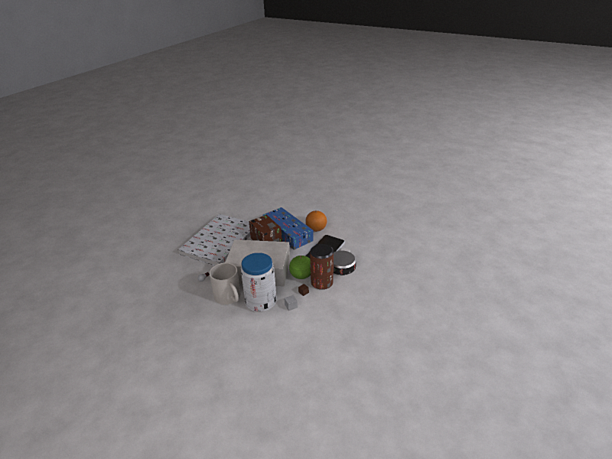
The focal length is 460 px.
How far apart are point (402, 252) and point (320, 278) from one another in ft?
1.04

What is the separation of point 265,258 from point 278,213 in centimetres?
38.8

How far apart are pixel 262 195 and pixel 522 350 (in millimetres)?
1049

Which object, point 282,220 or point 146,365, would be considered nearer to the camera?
point 146,365

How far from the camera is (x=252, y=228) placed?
1490 mm

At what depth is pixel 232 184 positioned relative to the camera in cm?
184.2

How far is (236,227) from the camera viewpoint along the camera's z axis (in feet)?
5.10

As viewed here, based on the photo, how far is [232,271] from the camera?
1.30m

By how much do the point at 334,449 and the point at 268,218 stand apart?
77.6cm

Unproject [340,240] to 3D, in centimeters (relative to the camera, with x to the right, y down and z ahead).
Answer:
(11.2, 3.6, 149.7)

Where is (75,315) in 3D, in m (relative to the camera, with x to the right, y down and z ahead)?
(-0.635, 0.237, 1.253)

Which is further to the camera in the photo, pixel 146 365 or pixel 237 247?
pixel 237 247

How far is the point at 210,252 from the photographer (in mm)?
1442

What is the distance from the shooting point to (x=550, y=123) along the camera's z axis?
2.28 meters

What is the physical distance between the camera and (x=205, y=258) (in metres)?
1.42

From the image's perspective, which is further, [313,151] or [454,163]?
[313,151]

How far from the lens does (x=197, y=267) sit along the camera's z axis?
1.41 metres
